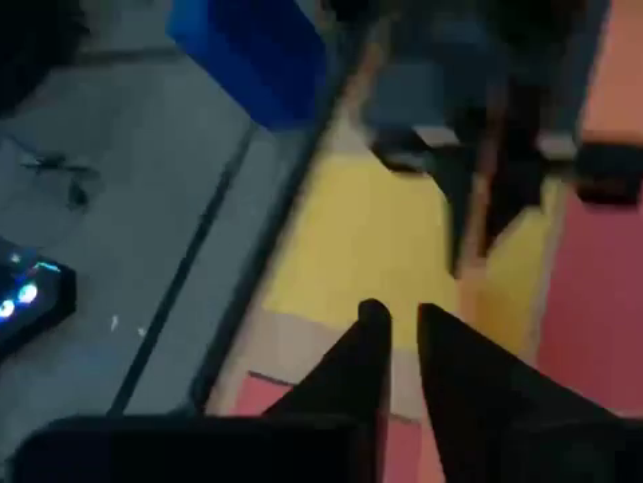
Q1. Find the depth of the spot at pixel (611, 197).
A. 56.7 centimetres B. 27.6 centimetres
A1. B. 27.6 centimetres

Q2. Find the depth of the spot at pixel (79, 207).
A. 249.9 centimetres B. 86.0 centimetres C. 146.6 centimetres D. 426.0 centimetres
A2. A. 249.9 centimetres

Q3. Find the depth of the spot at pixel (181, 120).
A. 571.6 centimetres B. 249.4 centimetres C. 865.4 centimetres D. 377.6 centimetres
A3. B. 249.4 centimetres

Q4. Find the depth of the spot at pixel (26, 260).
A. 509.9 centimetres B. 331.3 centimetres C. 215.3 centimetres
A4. C. 215.3 centimetres

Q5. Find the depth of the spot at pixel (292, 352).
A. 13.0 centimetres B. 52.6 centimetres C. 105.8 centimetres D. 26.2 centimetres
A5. B. 52.6 centimetres

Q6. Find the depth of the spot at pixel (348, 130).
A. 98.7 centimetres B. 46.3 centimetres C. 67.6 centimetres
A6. C. 67.6 centimetres

